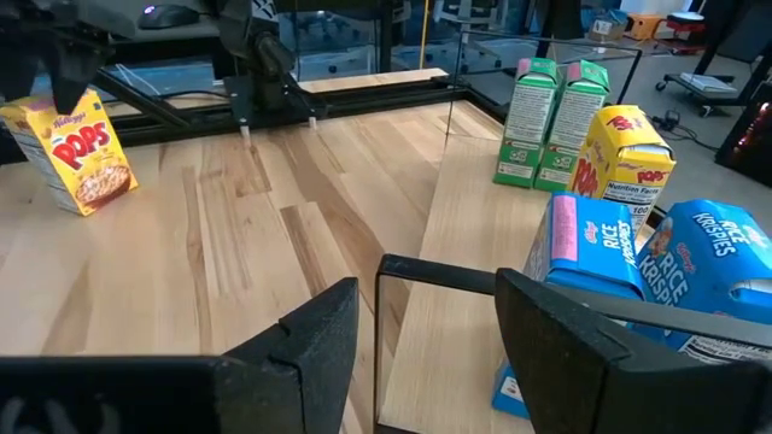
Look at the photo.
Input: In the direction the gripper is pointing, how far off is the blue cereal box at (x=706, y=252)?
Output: Close to 74 millimetres.
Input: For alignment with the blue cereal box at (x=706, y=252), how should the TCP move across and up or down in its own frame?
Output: Move 141 millimetres to the right and 26 millimetres down.
